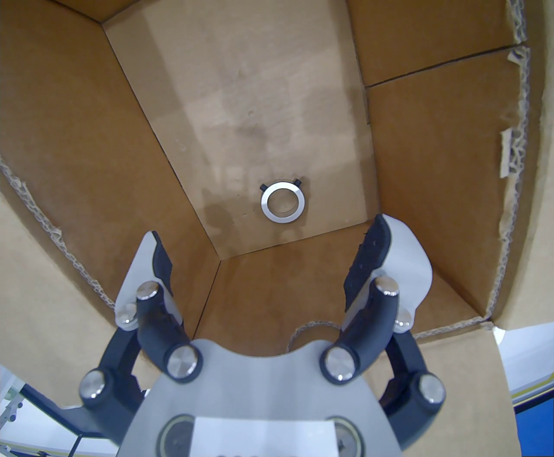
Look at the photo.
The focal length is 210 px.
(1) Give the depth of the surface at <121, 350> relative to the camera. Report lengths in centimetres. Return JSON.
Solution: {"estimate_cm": 7.1}
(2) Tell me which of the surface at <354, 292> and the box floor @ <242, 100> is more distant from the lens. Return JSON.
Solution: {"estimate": "box floor @ <242, 100>"}
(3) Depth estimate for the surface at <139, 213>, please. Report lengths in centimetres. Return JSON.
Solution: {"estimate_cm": 16.7}
